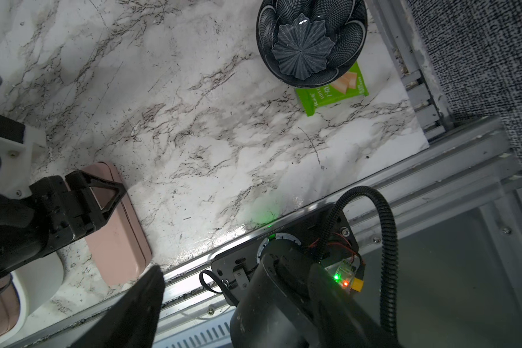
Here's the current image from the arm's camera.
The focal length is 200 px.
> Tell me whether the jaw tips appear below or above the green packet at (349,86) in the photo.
Below
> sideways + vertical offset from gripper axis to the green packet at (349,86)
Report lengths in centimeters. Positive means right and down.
14.0, -6.6
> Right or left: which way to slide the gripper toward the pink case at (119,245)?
left
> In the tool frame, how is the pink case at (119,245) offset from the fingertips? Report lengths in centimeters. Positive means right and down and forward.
-17.1, 12.7, 14.0
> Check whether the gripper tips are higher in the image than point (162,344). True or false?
True
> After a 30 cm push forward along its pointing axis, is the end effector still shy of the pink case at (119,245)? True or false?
False
